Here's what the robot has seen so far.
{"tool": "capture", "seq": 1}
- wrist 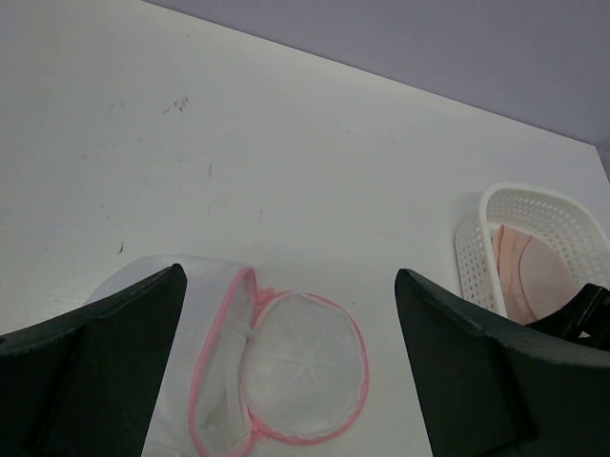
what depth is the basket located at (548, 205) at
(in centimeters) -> 56.9
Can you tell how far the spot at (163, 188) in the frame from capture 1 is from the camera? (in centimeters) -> 44.6
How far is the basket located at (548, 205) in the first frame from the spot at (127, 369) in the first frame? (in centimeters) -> 63.7
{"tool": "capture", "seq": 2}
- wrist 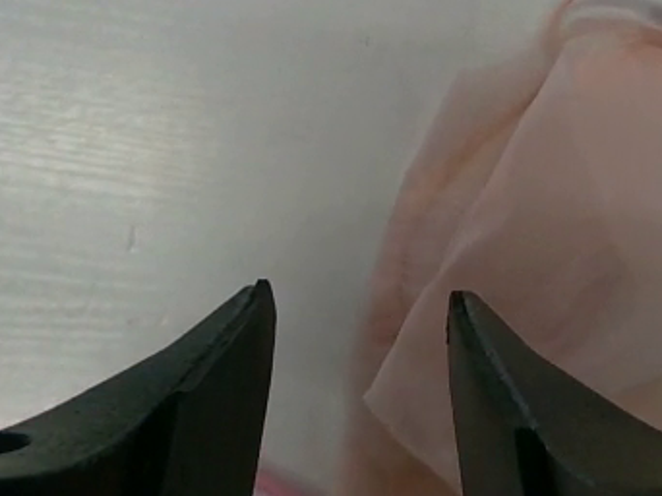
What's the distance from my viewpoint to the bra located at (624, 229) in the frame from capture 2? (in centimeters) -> 19.0
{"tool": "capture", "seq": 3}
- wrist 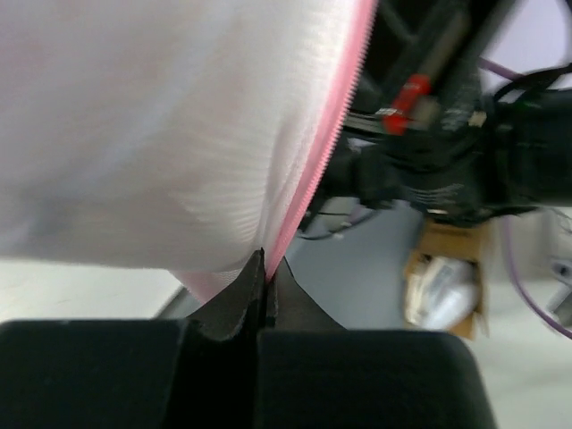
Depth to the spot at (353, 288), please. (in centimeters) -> 65.2
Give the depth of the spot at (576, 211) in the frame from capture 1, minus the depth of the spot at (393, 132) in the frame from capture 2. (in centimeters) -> 34.6
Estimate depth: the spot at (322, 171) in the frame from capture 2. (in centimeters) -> 22.0
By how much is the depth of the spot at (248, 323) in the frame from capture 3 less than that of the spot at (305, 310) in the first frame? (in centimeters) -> 36.7
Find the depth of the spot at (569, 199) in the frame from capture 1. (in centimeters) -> 56.1
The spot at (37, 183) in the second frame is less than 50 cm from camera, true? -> Yes.
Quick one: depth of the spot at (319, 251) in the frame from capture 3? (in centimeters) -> 56.3
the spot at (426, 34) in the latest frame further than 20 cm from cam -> No.
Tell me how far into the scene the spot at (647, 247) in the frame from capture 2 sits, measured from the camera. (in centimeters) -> 19.1
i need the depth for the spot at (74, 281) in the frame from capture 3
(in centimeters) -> 29.6
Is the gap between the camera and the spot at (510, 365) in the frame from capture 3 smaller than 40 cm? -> No.
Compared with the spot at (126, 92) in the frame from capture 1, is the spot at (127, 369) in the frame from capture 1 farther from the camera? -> No.
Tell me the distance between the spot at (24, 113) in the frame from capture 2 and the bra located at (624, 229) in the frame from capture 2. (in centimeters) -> 16.3
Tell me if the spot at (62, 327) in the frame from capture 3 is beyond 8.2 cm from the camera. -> No.
